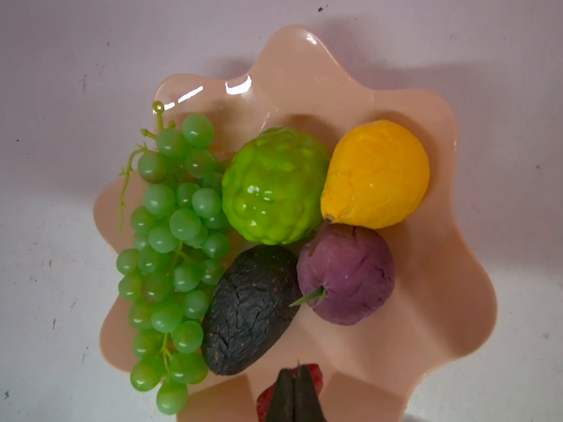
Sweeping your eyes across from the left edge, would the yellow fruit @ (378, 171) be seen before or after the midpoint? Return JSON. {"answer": "after"}
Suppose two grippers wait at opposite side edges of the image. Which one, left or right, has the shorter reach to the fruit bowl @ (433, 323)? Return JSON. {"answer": "right"}
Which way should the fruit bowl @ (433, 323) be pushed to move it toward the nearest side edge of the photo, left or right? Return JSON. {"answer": "right"}
